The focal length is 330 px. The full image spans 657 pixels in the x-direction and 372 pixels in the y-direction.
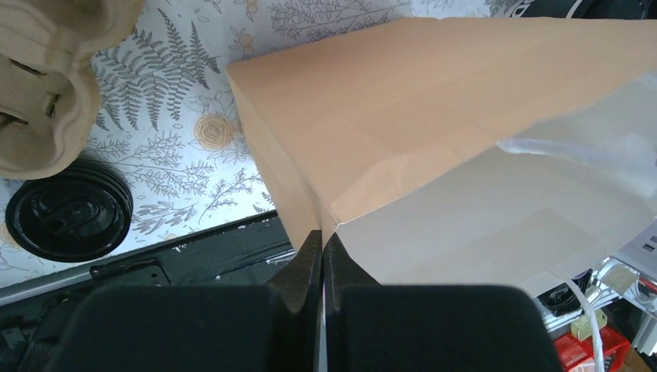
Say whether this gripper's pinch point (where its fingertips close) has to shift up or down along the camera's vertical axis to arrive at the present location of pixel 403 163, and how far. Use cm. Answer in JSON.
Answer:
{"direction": "up", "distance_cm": 2.9}

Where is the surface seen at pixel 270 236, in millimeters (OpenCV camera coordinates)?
(-78, 62, 438)

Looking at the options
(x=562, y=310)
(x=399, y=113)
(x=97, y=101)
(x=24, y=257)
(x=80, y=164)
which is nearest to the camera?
(x=399, y=113)

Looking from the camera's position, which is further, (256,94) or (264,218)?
(264,218)

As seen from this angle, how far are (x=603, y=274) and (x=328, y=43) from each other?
899 millimetres

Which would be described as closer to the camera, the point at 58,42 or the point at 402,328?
the point at 402,328

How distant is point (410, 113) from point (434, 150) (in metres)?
0.038

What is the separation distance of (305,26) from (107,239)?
0.950ft

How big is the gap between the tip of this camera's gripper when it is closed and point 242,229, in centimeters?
29.0

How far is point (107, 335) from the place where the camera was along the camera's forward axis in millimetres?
31

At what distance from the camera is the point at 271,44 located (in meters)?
0.336

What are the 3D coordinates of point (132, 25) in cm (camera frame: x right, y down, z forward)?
(-14.5, -12.0, 24.2)

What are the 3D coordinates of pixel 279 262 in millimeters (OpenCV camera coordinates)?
(-70, 100, 459)

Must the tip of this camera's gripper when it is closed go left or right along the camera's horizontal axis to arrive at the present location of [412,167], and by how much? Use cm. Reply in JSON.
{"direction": "right", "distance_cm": 3.5}

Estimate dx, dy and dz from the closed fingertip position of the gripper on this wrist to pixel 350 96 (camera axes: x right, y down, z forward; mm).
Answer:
(14, -75, 51)

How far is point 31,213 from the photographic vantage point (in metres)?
0.287

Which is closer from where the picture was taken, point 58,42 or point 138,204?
point 58,42

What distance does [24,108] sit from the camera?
0.267m

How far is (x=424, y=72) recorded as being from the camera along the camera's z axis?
0.686 feet

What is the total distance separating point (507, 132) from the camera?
0.139 m

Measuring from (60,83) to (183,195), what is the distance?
152 mm

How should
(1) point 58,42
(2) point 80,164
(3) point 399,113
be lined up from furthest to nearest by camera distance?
(2) point 80,164 → (1) point 58,42 → (3) point 399,113

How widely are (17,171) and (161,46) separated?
15.4cm

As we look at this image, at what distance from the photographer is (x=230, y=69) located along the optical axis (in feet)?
1.026

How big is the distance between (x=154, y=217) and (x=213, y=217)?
0.063m

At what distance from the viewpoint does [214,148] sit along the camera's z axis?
0.363 metres

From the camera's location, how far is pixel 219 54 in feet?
1.062
